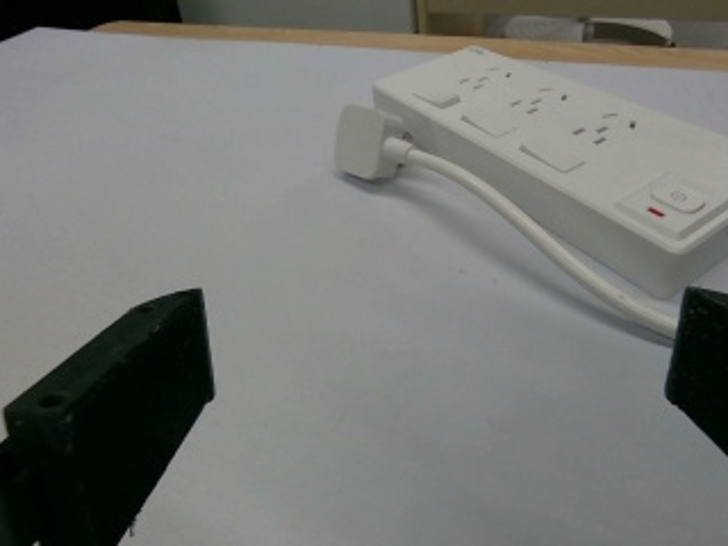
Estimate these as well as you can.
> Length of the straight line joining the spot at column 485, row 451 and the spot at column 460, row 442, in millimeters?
It comes to 8 mm.
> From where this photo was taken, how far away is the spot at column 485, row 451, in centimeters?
Around 15.3 cm.
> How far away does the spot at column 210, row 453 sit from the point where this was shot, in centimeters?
The spot at column 210, row 453 sits about 16.7 cm away.
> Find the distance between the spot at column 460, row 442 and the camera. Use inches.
Approximately 6.2 in.
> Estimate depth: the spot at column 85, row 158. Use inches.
The spot at column 85, row 158 sits about 13.5 in away.
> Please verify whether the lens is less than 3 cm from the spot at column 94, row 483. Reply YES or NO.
NO
